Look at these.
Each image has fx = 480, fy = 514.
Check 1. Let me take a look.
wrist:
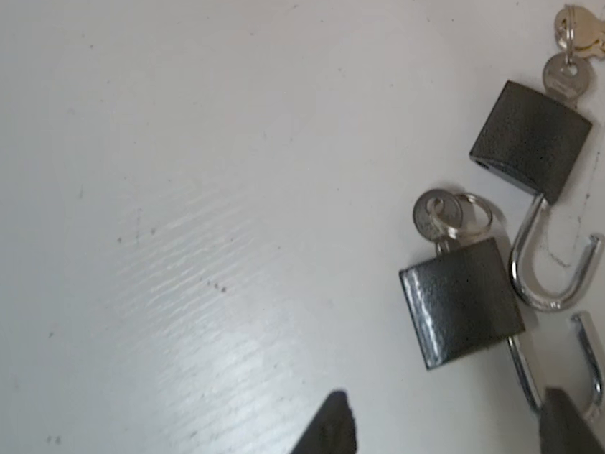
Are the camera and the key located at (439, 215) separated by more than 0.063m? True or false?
true
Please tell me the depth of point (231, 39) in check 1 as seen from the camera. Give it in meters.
about 0.190m
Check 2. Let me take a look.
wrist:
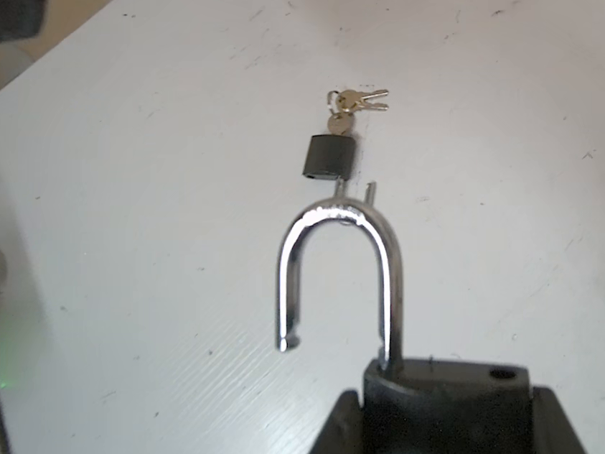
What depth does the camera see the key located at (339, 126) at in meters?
about 0.353m
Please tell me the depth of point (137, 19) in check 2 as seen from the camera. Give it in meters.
about 0.504m
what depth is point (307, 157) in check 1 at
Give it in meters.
about 0.176m
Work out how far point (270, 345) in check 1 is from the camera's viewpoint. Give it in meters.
about 0.172m
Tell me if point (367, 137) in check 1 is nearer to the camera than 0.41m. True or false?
true
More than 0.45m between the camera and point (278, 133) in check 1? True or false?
false
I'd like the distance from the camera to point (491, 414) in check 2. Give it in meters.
about 0.083m
